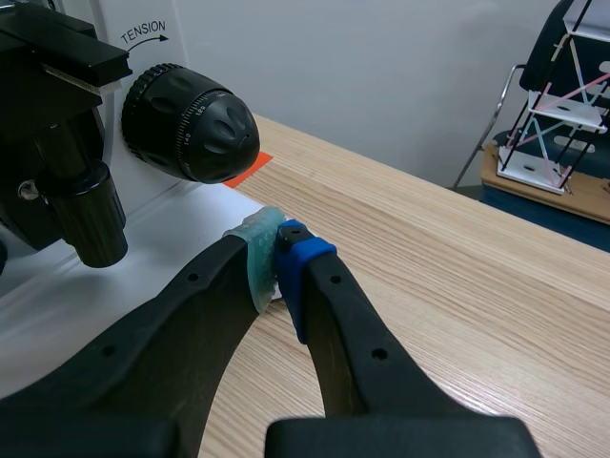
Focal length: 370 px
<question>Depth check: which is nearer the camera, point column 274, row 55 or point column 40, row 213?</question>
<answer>point column 40, row 213</answer>
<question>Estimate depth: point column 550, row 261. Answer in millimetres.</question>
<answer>324</answer>
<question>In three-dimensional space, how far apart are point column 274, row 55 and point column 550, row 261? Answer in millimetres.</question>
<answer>1053</answer>
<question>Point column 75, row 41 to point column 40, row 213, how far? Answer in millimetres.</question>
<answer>107</answer>
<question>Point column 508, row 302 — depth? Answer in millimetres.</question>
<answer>288</answer>
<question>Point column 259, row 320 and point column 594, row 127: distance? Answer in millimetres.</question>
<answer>873</answer>
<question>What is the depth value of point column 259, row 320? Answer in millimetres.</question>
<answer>259</answer>
